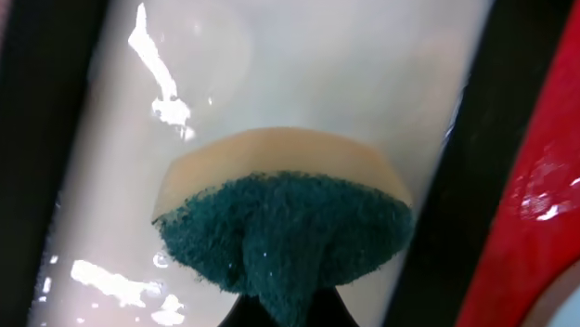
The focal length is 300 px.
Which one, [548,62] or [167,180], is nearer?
[548,62]

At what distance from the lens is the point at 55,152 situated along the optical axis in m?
0.134

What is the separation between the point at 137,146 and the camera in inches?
5.68

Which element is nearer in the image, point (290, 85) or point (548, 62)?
point (548, 62)

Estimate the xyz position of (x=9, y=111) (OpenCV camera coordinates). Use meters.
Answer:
(-0.102, -0.019, 0.109)

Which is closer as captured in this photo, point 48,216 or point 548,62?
point 548,62

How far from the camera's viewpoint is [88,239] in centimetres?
14.7

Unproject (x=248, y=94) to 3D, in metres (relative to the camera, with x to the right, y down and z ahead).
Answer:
(-0.020, -0.033, 0.144)

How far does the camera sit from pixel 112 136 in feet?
0.470

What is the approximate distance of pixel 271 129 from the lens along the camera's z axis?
0.478ft

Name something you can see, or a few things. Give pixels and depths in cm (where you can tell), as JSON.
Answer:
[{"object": "small black-rimmed tray", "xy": [32, 137], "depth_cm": 12.1}, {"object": "sponge", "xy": [287, 225]}]

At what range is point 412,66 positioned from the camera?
0.475ft

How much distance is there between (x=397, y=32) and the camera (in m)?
0.143

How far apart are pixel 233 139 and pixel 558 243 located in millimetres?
179

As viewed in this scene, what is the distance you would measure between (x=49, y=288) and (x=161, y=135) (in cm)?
9.5

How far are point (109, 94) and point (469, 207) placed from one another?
168 mm

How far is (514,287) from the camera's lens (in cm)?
15.9

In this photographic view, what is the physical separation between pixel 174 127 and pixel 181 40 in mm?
41
